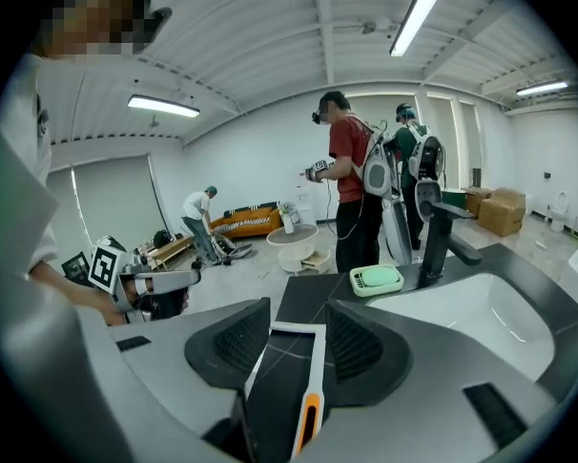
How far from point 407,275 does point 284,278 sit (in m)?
1.463

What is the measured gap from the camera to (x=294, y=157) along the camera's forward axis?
2677 mm

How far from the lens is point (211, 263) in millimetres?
2335

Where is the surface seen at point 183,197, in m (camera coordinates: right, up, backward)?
(-2.729, 0.872, -3.213)

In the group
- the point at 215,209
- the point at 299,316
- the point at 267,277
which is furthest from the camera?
the point at 215,209

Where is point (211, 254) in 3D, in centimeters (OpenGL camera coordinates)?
(-135.8, -40.3, -234.3)

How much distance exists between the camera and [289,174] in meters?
2.825

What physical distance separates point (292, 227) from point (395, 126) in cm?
279.9

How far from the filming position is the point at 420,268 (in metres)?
0.316

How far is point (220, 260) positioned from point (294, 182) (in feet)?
6.696

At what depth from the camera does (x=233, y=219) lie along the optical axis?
10.873ft

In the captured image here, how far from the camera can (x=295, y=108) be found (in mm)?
2290

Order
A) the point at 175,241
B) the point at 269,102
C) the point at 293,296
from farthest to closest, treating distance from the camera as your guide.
the point at 175,241
the point at 269,102
the point at 293,296

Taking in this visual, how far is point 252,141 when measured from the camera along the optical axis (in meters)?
2.741

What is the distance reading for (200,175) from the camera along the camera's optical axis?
10.914 ft

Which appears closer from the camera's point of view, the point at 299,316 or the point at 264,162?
the point at 299,316

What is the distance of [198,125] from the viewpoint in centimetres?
269.3

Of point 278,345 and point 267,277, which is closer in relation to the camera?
point 278,345

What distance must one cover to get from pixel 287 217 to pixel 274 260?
0.778 metres

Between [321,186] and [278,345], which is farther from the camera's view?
[321,186]

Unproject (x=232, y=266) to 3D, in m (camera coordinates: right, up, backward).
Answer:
(-0.896, -0.558, -2.167)

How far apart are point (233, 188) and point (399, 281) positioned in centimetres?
356.8

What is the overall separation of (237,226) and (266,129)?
2129 millimetres
